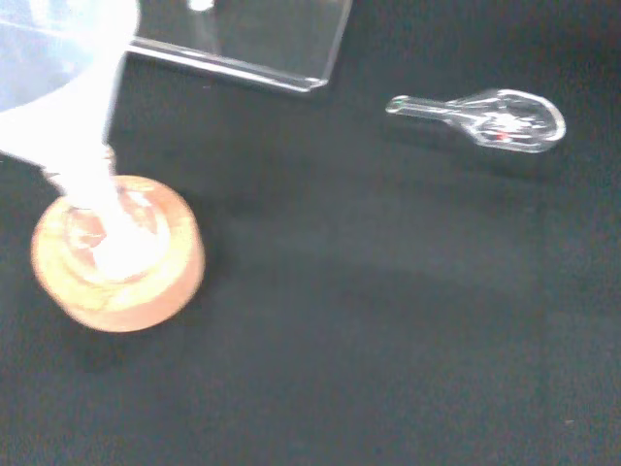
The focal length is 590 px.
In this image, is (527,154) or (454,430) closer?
(454,430)

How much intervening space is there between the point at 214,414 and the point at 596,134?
0.970ft

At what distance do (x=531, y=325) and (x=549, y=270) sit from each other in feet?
0.123

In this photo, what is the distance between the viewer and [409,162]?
0.371 meters

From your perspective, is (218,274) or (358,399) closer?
(358,399)

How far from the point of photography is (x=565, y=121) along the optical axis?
394 mm

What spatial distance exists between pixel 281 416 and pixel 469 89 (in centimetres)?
24.8

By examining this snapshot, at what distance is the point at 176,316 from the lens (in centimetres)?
31.4

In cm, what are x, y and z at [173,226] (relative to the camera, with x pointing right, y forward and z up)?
(-7.2, 30.6, 0.4)

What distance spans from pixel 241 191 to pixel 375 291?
0.100 metres

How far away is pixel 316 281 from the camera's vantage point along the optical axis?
1.078 ft

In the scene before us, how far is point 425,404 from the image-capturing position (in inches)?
11.81

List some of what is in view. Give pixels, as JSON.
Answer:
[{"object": "clear plastic funnel", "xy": [60, 69]}, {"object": "small clear spoon", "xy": [486, 116]}, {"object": "cork ring stand", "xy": [118, 256]}]

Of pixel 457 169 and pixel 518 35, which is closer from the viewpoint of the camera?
pixel 457 169

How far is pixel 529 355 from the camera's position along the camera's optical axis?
1.034 ft

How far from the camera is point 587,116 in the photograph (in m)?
0.397

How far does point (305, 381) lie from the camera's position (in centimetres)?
30.2

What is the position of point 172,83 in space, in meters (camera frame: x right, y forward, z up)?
(-0.092, 0.390, 0.098)
